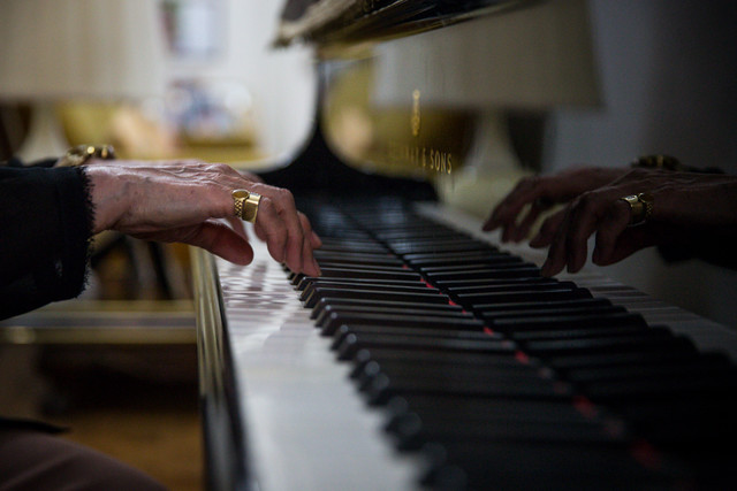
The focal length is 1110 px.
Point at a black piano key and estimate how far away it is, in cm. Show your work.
Position in the image: (500, 431)
Edge pixels: (392, 431), (627, 436)
Apparent span = √((627 − 392)² + (436 − 431)²) = 235 px
True span ≈ 8.5 cm
Distance = focal length × true span / apparent span = 1110 × 8.5 / 235 = 40.1 cm
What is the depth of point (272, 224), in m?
0.58
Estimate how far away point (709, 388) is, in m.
0.44
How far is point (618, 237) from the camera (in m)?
0.55
